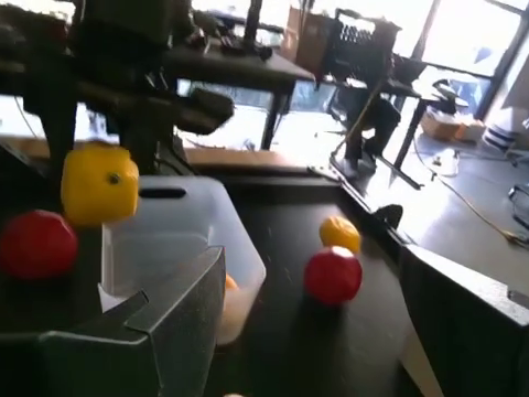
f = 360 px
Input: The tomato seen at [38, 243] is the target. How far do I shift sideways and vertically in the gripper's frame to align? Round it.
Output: Left: 10 inches, down: 4 inches.
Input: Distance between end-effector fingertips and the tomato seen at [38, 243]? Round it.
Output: Around 13 inches.
